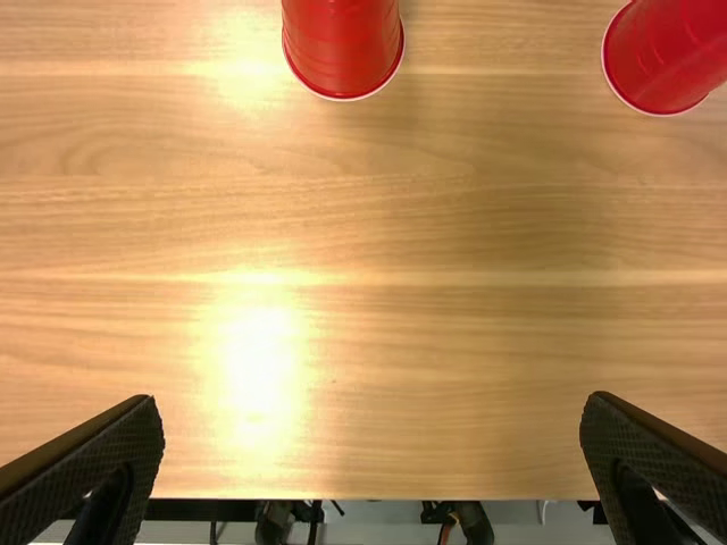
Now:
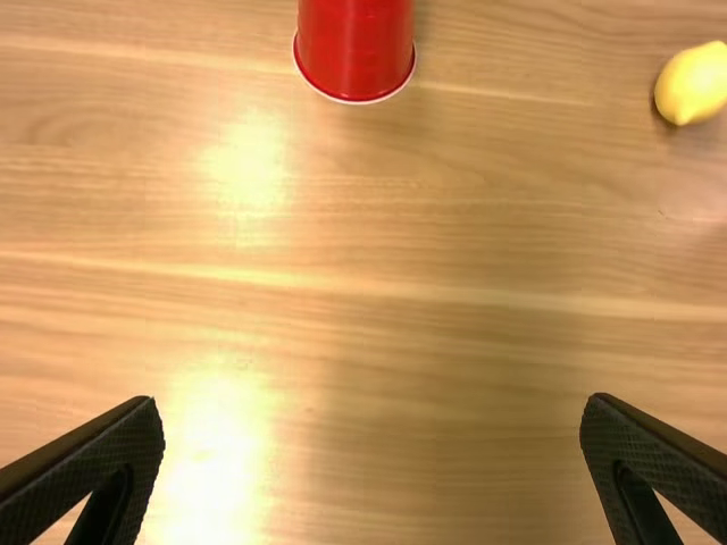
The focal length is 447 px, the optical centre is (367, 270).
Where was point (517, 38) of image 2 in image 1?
[510, 0]
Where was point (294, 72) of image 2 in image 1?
[288, 72]
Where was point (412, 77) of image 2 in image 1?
[403, 63]
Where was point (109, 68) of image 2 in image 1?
[113, 88]
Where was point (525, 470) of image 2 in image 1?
[505, 415]
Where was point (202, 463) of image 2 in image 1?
[257, 425]
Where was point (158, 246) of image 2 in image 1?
[192, 259]
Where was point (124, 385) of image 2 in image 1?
[188, 373]
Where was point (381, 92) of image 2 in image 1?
[372, 85]
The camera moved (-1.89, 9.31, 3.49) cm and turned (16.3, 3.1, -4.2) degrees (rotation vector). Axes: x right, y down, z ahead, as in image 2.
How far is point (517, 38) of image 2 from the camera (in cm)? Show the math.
Same point in image 1: (510, 0)
Lens distortion: small
Corrected for the turn = (510, 0) rotated by (-16.3, -3.1, 4.2) degrees = (482, 163)
Disparity in y = 163 - 38 = 125 px
Pixels from centre = 163 - 270 = -107 px
Depth = (focal length * move down - pixels from centre * move ahead) / disparity = (447 * 9.31 - (-107) * 3.49) / 125 = (4161.57 - (-373.43)) / 125 = 4535 / 125 = 36.3 cm
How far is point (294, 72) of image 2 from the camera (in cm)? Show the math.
Same point in image 1: (288, 72)
Lens distortion: small
Corrected for the turn = (288, 72) rotated by (-16.3, -3.1, 4.2) degrees = (279, 204)
Disparity in y = 204 - 72 = 132 px
Pixels from centre = 204 - 270 = -66 px
Depth = (focal length * move down - pixels from centre * move ahead) / disparity = (447 * 9.31 - (-66) * 3.49) / 132 = (4161.57 - (-230.34)) / 132 = 4391.91 / 132 = 33.3 cm
